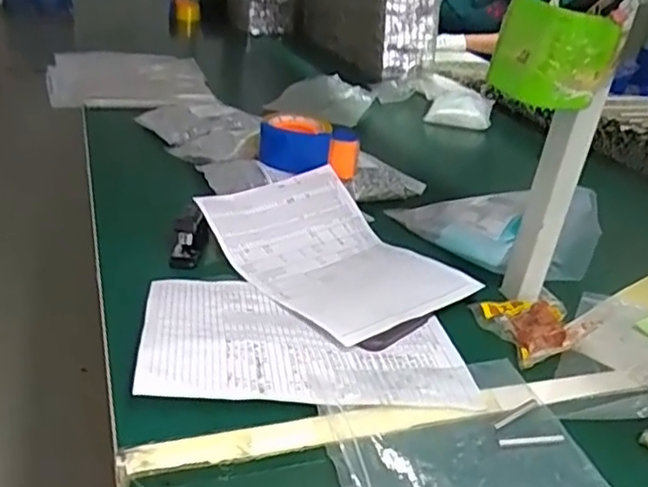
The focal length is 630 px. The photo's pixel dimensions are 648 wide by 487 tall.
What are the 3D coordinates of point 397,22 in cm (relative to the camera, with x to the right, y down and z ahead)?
(20.7, -62.0, 178.1)

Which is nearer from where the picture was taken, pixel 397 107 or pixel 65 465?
pixel 397 107

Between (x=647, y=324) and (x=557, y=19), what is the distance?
35.4 centimetres

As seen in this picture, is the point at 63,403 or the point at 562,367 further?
the point at 63,403

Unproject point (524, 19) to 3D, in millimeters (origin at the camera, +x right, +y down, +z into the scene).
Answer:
(177, -197, 561)

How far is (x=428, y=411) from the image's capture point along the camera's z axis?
0.535m

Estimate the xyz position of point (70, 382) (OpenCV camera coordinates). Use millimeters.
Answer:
(-840, 457, 2081)

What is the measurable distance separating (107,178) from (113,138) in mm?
77

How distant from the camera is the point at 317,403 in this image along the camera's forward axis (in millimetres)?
516

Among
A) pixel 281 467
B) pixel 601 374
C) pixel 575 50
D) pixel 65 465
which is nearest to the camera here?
pixel 281 467

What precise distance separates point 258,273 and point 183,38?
1840mm

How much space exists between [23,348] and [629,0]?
6.733ft

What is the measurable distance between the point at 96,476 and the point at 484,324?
1.830 meters

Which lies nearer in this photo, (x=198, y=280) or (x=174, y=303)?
(x=174, y=303)

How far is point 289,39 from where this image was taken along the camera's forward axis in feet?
7.463

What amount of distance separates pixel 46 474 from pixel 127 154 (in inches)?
55.49

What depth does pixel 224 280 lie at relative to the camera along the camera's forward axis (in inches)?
27.46

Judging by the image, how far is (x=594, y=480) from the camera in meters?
0.492

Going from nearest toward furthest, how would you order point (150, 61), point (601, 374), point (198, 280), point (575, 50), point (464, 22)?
point (575, 50), point (601, 374), point (198, 280), point (150, 61), point (464, 22)

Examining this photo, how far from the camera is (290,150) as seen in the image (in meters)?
0.901

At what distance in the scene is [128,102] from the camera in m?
1.246

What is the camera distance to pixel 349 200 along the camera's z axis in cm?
87.0

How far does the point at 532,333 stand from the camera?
0.632m
